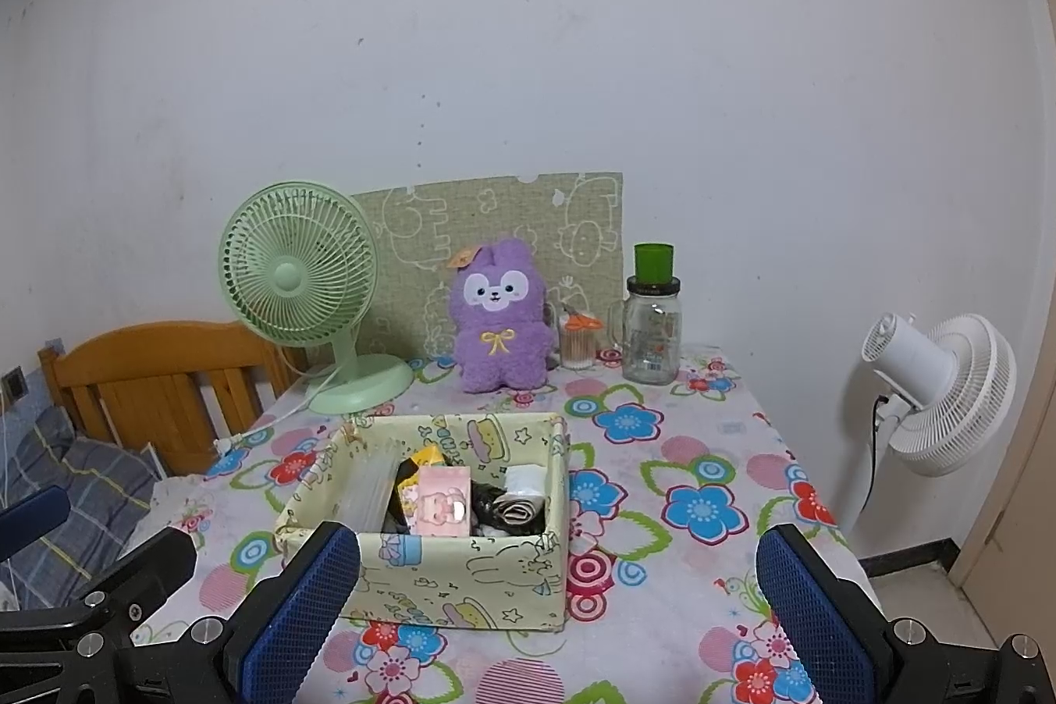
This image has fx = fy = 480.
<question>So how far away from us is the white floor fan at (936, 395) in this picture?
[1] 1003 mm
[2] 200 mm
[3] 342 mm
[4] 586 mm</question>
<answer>[4] 586 mm</answer>
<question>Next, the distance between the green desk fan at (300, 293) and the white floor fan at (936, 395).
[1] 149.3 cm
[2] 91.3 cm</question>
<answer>[2] 91.3 cm</answer>
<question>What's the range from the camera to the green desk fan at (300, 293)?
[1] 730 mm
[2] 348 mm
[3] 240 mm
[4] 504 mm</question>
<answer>[4] 504 mm</answer>
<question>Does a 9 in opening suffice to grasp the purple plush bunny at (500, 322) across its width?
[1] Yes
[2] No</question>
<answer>[1] Yes</answer>
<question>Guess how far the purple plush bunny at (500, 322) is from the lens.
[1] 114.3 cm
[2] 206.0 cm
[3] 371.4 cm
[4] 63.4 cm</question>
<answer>[4] 63.4 cm</answer>
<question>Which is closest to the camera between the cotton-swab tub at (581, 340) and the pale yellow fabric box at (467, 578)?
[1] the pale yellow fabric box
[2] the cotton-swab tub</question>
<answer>[1] the pale yellow fabric box</answer>
